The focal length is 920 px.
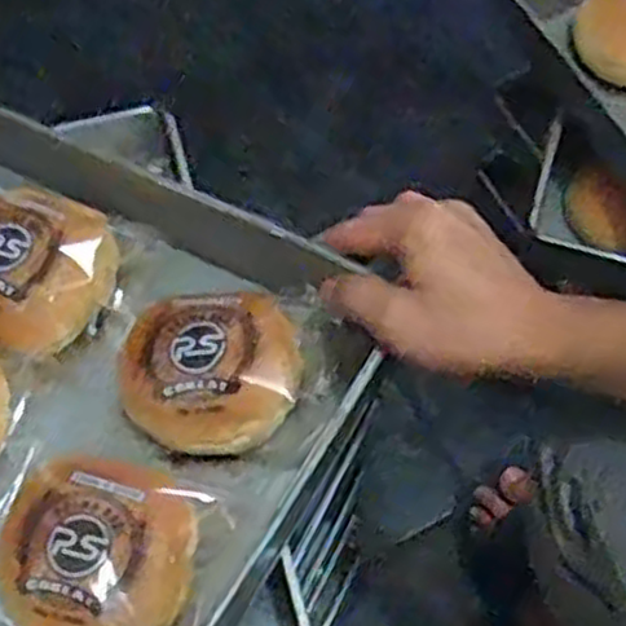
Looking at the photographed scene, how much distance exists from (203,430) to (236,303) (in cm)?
7.1

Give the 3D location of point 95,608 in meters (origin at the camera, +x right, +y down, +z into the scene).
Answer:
(-0.101, 0.137, 0.420)

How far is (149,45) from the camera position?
1514 millimetres

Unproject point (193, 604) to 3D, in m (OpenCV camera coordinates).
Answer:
(-0.059, 0.145, 0.449)

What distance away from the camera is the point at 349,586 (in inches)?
37.00

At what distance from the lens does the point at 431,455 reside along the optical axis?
97.3 cm

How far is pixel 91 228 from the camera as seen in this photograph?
534mm

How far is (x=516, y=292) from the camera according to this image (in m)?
0.436

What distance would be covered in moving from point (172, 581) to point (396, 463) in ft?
1.858

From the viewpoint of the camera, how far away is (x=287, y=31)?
4.797ft

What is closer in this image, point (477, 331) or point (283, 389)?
point (477, 331)

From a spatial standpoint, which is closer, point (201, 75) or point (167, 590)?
point (167, 590)

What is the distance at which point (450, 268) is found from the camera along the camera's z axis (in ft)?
1.433

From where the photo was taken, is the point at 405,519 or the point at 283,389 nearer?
the point at 283,389

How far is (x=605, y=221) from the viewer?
82.5cm

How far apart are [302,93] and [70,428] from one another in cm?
107.4

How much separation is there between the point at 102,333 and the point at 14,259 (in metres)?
0.062

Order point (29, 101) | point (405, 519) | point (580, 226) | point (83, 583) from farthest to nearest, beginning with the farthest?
point (29, 101), point (405, 519), point (580, 226), point (83, 583)

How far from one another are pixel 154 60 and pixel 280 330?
1120 mm

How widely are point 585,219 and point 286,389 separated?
459mm

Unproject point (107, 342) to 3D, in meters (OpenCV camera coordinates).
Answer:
(-0.117, 0.017, 0.524)

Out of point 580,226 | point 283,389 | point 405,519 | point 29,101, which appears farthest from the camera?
point 29,101

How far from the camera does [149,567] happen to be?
427 millimetres
